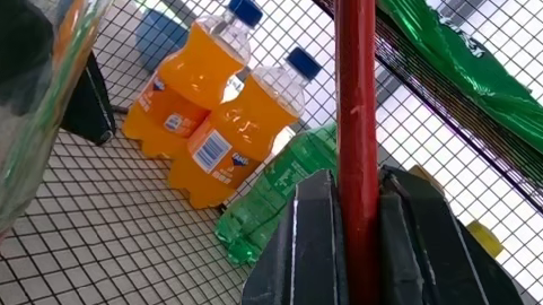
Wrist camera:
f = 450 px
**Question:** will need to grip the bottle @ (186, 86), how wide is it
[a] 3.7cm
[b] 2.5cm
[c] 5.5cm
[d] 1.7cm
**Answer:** [c] 5.5cm

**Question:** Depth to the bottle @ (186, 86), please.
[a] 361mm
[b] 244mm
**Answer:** [a] 361mm

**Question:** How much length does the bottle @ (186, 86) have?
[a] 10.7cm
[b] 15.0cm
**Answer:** [b] 15.0cm

